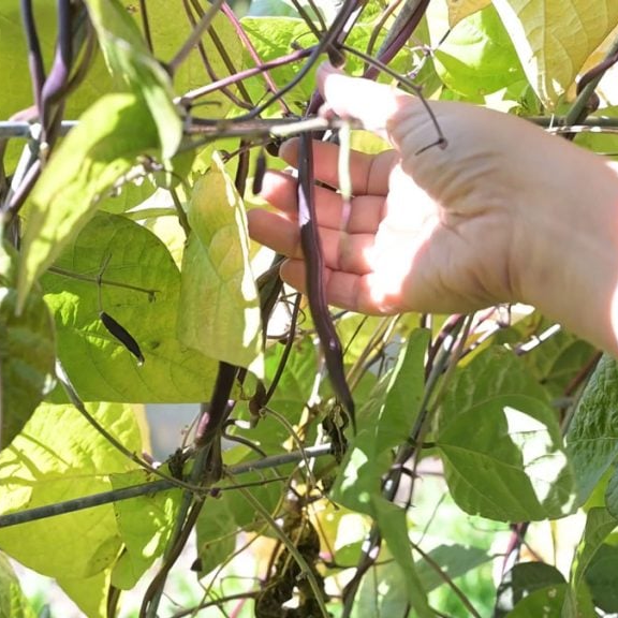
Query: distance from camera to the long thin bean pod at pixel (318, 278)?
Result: Along the camera's viewing axis, the long thin bean pod at pixel (318, 278) is 846 millimeters out.
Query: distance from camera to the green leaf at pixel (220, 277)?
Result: Along the camera's viewing axis, the green leaf at pixel (220, 277) is 821 millimeters out.
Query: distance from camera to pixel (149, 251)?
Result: Along the camera's viewing axis, pixel (149, 251) is 898 millimeters out.
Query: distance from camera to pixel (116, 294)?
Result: Along the camera's viewing axis, pixel (116, 294) is 901 millimeters out.
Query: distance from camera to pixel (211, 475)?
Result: Along the camera's viewing axis, pixel (211, 475) is 987 millimeters out.
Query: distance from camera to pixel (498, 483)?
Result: Along the camera's viewing axis, pixel (498, 483) is 936 millimeters out.
